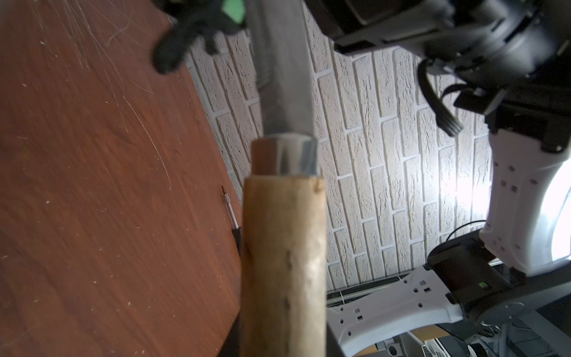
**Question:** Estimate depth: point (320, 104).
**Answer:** Approx. 51.0 cm

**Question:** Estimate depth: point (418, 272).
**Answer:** Approx. 30.1 cm

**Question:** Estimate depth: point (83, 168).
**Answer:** Approx. 16.7 cm

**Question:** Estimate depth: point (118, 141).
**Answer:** Approx. 20.8 cm

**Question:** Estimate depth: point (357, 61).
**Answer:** Approx. 47.6 cm

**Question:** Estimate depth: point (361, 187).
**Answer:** Approx. 58.2 cm

